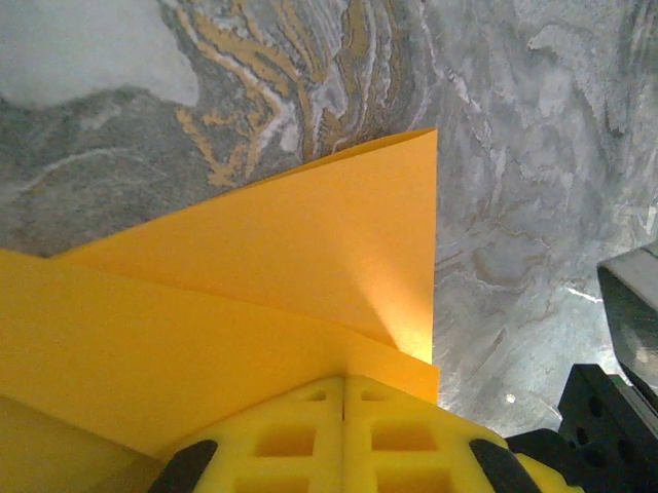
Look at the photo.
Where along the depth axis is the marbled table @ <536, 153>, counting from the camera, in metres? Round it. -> It's roughly 0.13 metres from the lens.
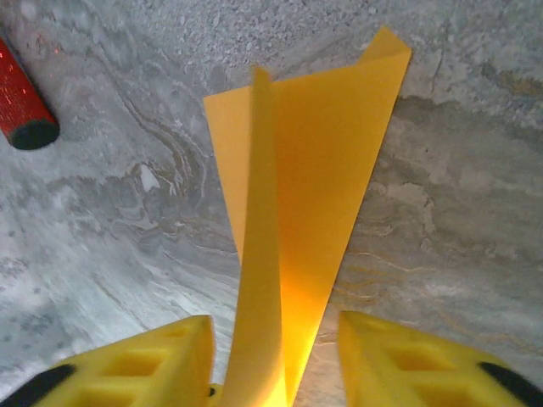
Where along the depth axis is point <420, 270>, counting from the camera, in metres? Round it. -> It's roughly 0.11 metres from the lens.
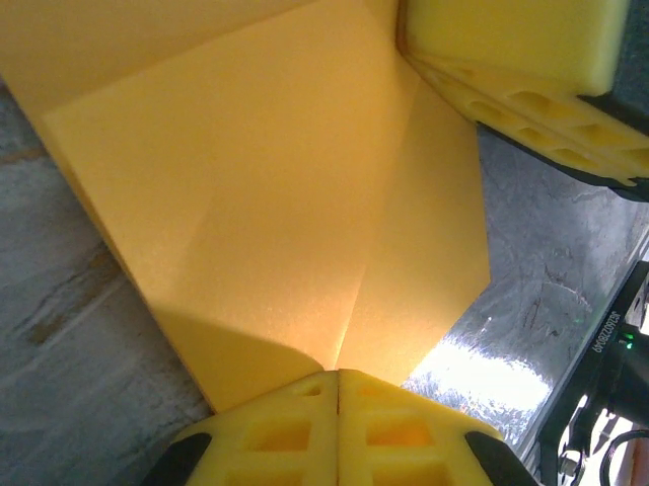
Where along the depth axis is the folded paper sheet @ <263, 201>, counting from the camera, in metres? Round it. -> It's roughly 0.07 metres from the lens.
